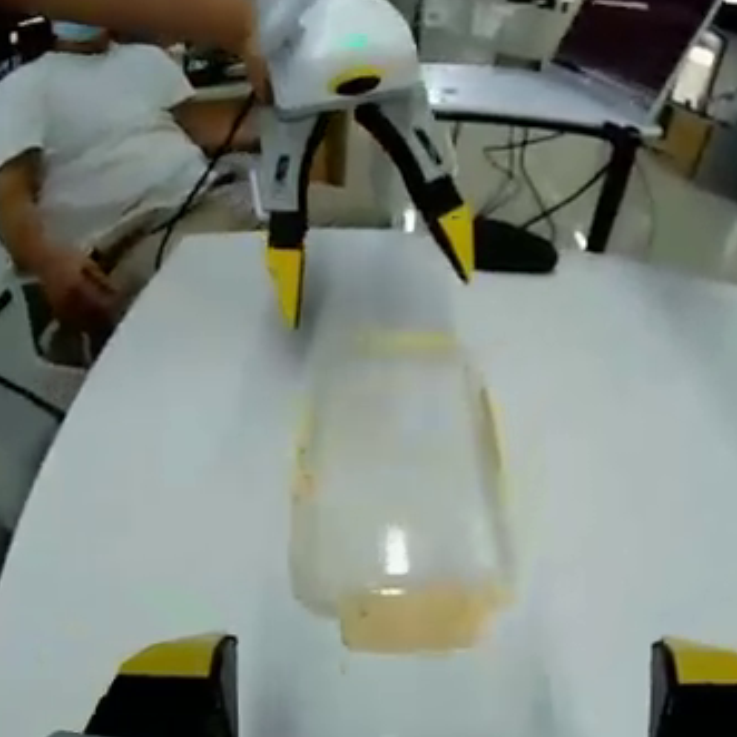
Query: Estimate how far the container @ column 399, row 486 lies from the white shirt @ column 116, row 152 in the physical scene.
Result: 793 mm
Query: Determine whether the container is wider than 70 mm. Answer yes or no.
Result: Yes
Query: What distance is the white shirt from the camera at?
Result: 555 mm
